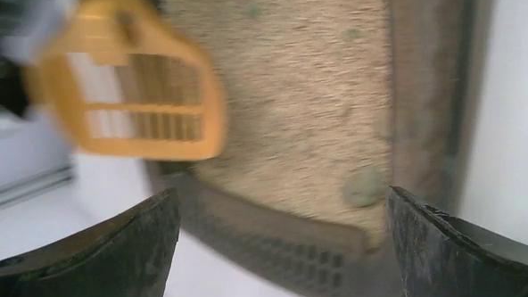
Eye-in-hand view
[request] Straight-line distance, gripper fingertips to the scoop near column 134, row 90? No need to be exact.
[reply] 5 inches.
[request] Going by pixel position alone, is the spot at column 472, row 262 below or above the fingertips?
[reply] Below.
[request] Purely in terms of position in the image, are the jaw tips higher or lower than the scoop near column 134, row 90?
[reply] Lower.
